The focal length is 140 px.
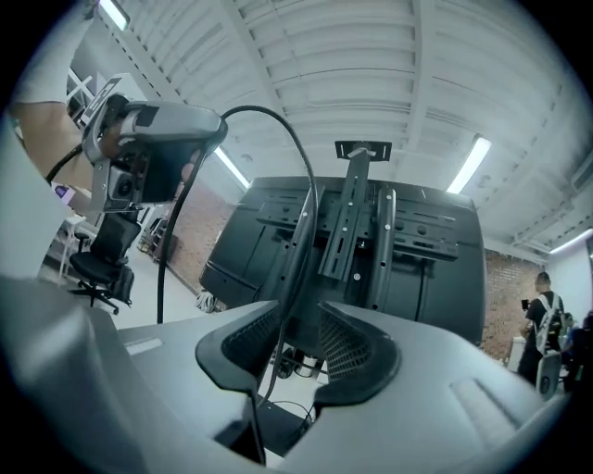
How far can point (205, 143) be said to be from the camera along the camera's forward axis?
93mm

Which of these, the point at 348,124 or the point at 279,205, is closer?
the point at 279,205

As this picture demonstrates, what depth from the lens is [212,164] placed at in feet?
8.515

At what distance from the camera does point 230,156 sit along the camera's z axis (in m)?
1.856

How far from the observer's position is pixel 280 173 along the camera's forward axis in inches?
86.52

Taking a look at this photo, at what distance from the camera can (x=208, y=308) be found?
7.048 ft

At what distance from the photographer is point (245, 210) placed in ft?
2.255

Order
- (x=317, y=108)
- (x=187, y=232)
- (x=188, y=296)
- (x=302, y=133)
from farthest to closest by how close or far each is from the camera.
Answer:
(x=187, y=232)
(x=188, y=296)
(x=302, y=133)
(x=317, y=108)

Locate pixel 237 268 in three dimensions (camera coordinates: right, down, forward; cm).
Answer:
(-25.0, 14.0, 53.5)

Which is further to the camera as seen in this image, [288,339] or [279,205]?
[279,205]

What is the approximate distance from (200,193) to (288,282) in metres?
5.443

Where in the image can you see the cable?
(279, 349)

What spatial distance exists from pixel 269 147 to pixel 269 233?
1836 millimetres

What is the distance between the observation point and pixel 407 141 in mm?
1099

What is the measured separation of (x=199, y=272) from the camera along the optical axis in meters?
2.854

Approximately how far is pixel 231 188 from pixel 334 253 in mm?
3634

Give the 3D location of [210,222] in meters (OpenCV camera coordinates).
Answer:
(-2.394, -0.330, 3.426)

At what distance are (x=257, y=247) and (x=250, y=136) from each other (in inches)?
81.02
